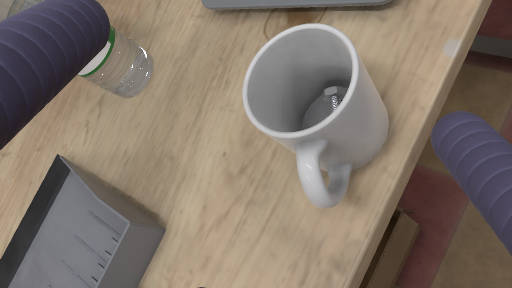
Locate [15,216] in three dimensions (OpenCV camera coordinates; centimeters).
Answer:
(-30.3, 9.1, 52.1)

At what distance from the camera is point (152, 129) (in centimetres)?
45.0

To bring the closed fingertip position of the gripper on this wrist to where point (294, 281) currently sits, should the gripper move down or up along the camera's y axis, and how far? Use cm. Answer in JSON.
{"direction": "down", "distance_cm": 10.0}

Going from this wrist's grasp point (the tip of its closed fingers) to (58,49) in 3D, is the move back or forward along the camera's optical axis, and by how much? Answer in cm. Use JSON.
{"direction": "back", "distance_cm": 6.0}

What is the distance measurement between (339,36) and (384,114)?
7.9 cm

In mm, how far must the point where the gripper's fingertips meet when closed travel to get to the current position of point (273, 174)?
219

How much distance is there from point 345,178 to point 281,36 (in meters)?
0.111

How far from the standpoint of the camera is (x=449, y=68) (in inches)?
12.37

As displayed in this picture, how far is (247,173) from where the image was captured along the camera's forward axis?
1.220ft

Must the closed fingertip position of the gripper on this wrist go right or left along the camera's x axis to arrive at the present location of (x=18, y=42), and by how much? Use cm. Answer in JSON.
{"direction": "left", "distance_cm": 3.9}

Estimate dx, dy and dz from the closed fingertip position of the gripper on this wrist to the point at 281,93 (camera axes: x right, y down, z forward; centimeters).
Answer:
(2.2, -4.6, 17.7)

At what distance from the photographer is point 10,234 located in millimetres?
514

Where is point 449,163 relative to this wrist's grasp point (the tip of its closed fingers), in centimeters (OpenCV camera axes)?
(5.7, -0.1, -2.4)

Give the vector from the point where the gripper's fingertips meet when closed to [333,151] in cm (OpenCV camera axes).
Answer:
(5.4, -0.2, 13.7)

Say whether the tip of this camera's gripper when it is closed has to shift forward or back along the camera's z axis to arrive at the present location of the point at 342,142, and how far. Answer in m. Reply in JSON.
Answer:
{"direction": "forward", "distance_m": 0.129}

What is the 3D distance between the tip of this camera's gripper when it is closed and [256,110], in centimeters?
14.5

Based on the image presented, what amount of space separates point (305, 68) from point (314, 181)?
0.103 meters

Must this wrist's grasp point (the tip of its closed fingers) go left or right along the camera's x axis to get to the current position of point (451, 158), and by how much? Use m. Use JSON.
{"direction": "right", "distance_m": 0.057}

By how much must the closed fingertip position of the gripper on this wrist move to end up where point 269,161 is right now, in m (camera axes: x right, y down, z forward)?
(0.014, 0.009, 0.224)

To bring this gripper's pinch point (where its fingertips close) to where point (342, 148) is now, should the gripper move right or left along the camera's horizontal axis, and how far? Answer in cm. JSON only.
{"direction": "right", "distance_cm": 6.0}
